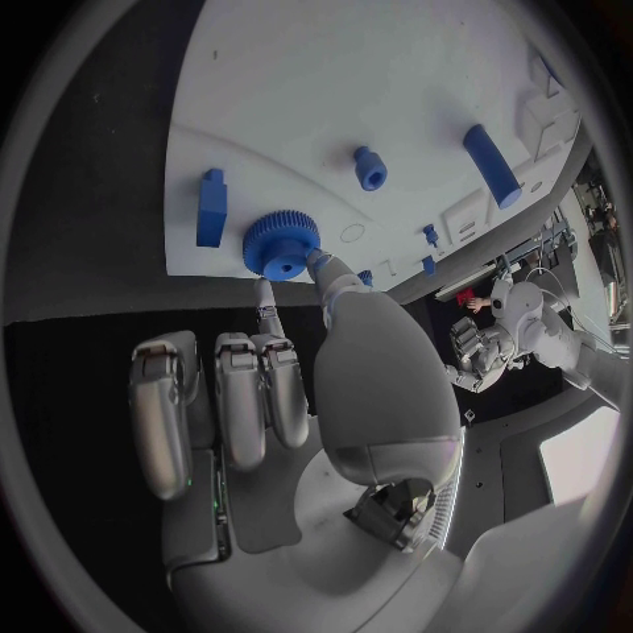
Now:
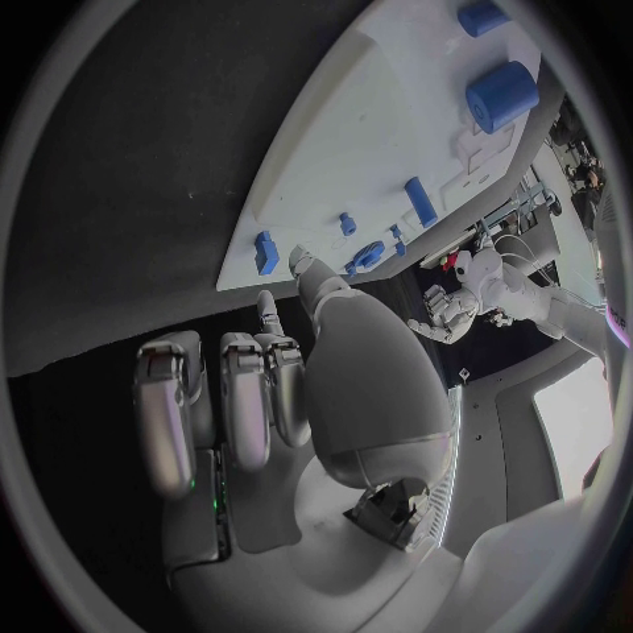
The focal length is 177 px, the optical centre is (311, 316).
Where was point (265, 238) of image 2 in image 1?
[213, 178]
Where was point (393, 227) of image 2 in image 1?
[428, 228]
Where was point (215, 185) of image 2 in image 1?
[128, 76]
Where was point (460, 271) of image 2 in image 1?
[498, 304]
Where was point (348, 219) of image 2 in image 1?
[370, 155]
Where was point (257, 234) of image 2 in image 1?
[202, 173]
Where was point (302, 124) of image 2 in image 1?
out of view
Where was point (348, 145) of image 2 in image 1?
out of view
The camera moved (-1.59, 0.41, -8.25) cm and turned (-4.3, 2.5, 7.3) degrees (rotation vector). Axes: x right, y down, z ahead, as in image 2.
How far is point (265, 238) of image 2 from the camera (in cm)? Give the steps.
Match in image 1: (213, 178)
Lens distortion: too large to triangulate
Depth ≈ 14.1 cm
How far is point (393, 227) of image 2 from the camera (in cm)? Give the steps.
Match in image 1: (428, 228)
Lens distortion: too large to triangulate
Depth ≈ 24.3 cm
